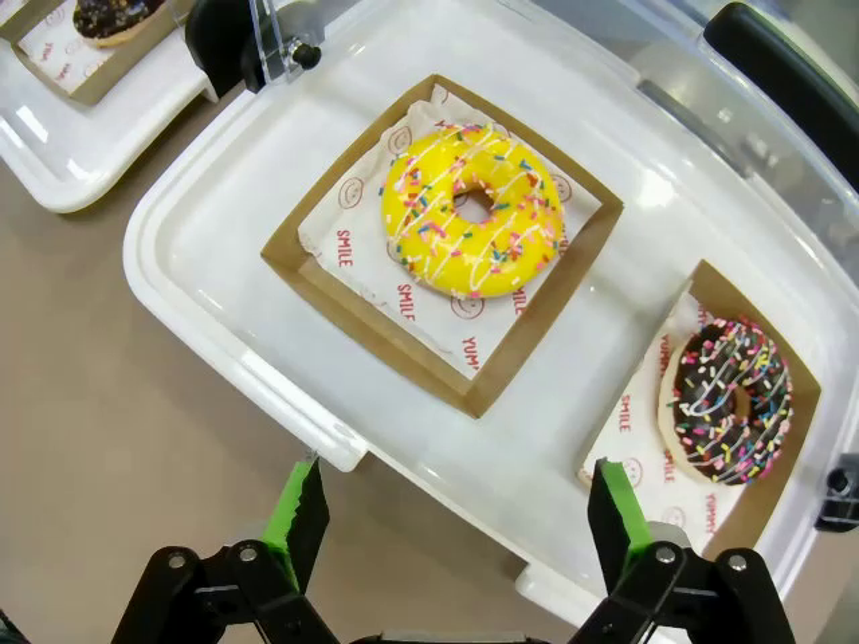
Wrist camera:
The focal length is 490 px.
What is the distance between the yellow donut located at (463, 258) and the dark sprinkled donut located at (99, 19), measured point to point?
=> 32.1 cm
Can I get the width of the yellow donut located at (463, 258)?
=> 8.8 cm
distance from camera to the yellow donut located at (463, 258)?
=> 22.5 cm
